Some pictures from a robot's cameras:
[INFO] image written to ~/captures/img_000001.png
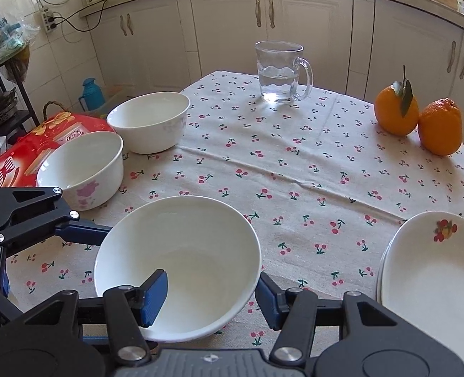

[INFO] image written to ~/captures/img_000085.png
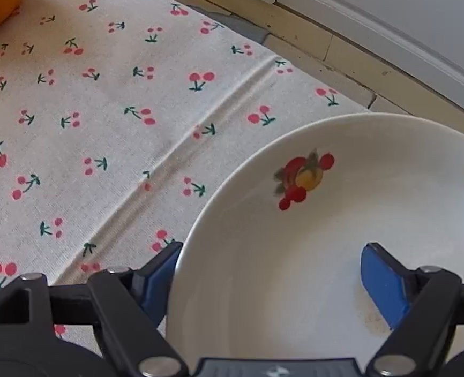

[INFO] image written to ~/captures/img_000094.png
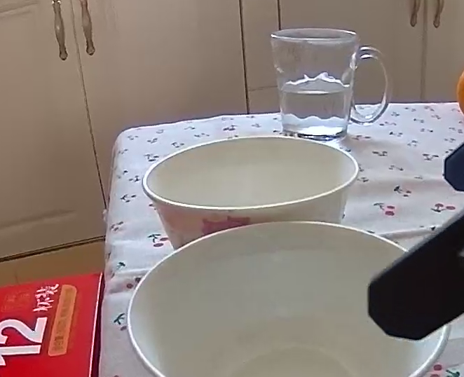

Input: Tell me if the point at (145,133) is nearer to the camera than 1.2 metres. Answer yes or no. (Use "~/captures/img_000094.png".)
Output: Yes
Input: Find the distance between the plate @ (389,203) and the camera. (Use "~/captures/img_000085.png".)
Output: 0.160 metres or so.
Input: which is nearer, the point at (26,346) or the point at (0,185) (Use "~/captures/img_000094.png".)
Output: the point at (26,346)
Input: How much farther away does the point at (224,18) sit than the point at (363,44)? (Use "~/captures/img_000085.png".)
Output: Around 0.176 metres deeper.
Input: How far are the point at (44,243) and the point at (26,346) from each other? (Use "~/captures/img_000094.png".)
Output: It comes to 1.053 metres.
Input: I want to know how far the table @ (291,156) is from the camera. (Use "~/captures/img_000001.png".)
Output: Its depth is about 0.318 metres.
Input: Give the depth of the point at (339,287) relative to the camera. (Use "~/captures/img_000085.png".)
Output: About 0.150 metres.
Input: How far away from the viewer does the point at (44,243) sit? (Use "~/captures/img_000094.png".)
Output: About 1.264 metres from the camera.
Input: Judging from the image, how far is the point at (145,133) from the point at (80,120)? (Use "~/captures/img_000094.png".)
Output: 0.696 metres
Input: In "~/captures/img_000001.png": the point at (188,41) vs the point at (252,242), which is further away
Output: The point at (188,41), it's more distant.
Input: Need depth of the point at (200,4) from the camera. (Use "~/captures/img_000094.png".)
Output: It's roughly 1.119 metres from the lens.
